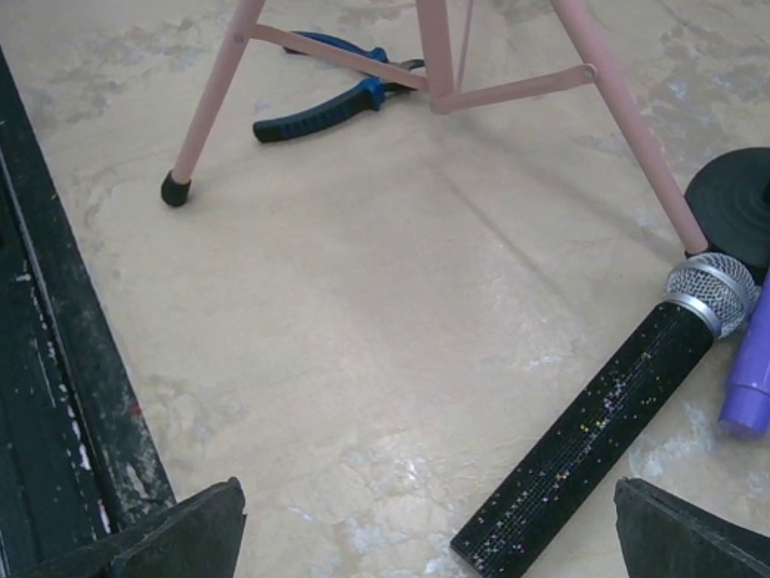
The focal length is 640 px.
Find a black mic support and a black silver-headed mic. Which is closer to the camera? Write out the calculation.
Black mic support: pixel (739, 201), depth: about 42.2 cm
Black silver-headed mic: pixel (608, 422), depth: about 34.0 cm
Comparison: 34.0 < 42.2
Answer: black silver-headed mic
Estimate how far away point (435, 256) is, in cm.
44.9
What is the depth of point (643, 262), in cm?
42.8
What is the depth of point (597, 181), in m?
0.47
